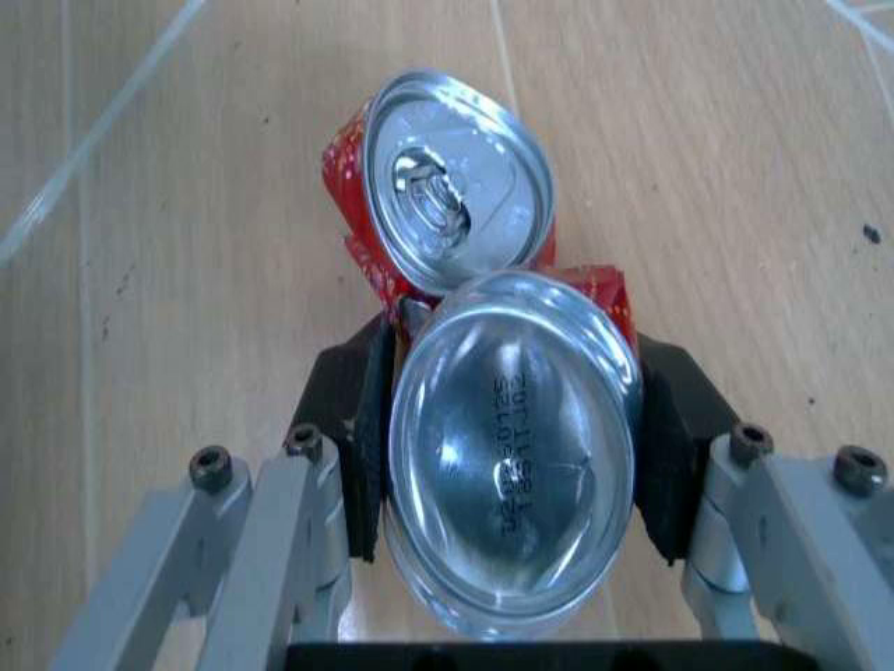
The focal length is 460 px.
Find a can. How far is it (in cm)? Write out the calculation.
Pixel: (439, 181)
Opposite edges: (344, 213), (538, 147)
Size in the image = sqrt((538 - 344)**2 + (213 - 147)**2) = 205 px
Actual size ~ 5.9 cm
Depth = focal length * actual size / size in the image = 460 * 5.9 / 205 = 13.2 cm
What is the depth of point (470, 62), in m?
0.177
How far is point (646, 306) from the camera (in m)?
0.166
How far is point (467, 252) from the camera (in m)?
0.131
